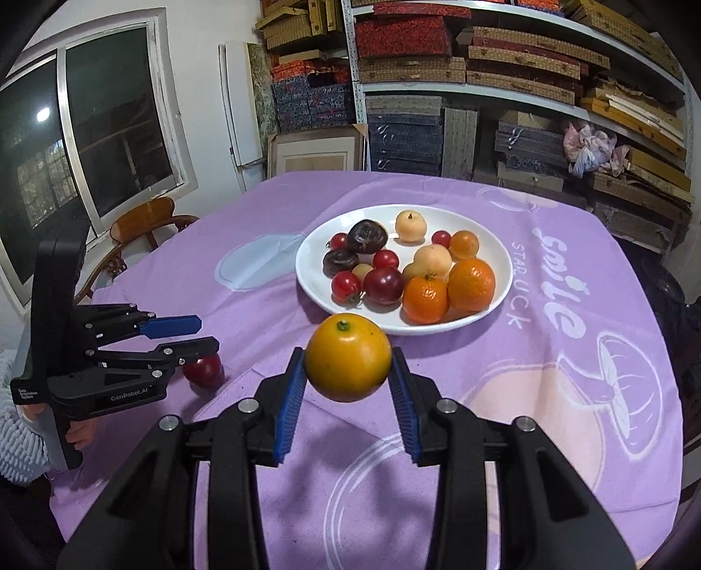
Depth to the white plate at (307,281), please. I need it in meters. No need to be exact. The depth is 0.29m.
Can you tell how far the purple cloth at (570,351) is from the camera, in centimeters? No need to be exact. Close to 20cm.
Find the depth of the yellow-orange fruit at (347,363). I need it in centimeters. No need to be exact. Estimated at 10cm.
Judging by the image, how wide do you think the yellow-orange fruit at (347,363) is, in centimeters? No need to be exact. Approximately 3cm.
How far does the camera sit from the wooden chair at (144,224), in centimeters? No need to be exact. 86cm.
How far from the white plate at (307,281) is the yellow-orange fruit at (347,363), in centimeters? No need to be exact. Somewhere around 20cm.
